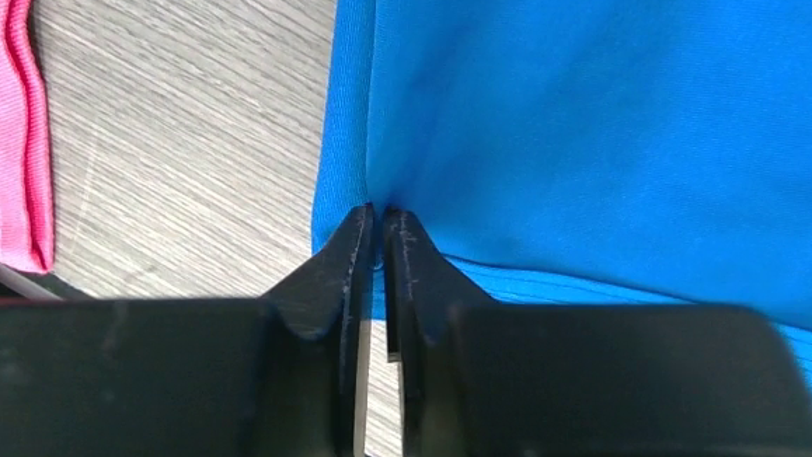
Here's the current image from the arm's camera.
Q: left or right to line up w/ the napkin located at column 572, row 32?
A: right
Q: What's the range from the camera to the napkin located at column 572, row 32, in cm? Digits only.
A: 12.8
